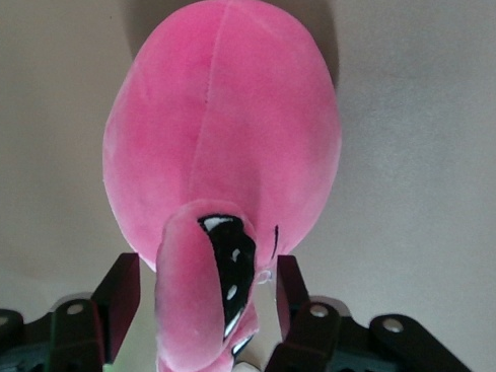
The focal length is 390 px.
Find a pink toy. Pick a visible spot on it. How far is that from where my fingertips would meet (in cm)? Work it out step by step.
Where the fingertips would meet: at (206, 290), depth ~ 16.4 cm
Pink toy: at (222, 133), depth ~ 17.0 cm
Forward = object depth - fingertip depth = 17.0 - 16.4 = 0.6 cm
Right of the fingertips ~ 0.7 cm
Down from the fingertips ~ -6.6 cm
Straight-line distance = sqrt(forward**2 + right**2 + down**2) = sqrt(0.6**2 + 0.7**2 + (-6.6)**2) = 6.7 cm
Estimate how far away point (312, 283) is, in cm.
39.1
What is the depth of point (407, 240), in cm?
32.1
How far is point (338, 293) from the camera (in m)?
0.39
